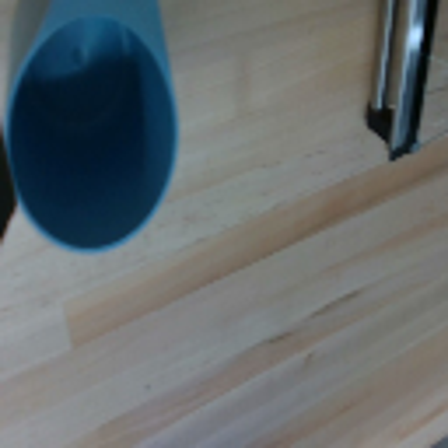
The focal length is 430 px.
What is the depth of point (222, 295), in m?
0.40
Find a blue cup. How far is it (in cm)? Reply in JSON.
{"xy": [92, 131], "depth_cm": 30.0}
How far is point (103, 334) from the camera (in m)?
0.36
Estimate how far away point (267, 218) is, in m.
0.39
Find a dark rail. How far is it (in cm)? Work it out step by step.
Position in the image: (404, 75)
Opposite edges: (371, 75), (424, 81)
Size in the image = √((424 − 371)² + (81 − 75)²) = 53 px
Actual size ≈ 4.3 cm
Distance = focal length × actual size / size in the image = 430 × 4.3 / 53 = 34.9 cm
